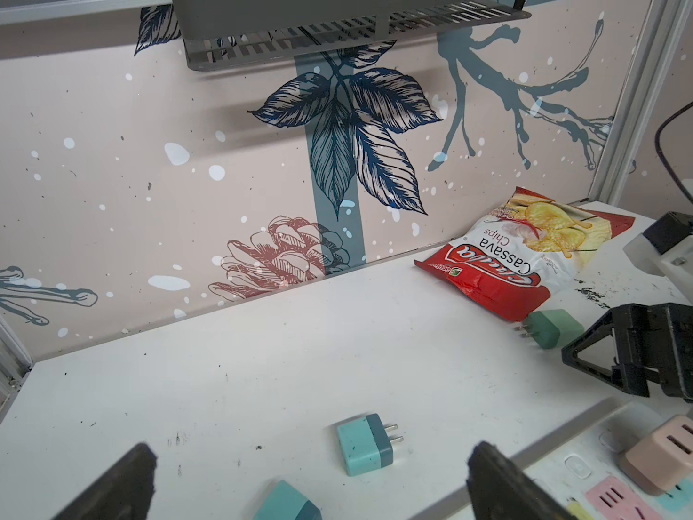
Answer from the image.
[request] Does a 57 mm forward stroke of the gripper leave the fingertips short of the teal adapter at [366, 445]?
[reply] yes
[request] which way from the pink adapter at [680, 445] are the jaws in the image, right or left?
[reply] left
[request] To keep away from the teal adapter at [366, 445], should the gripper head left or head right?
[reply] left
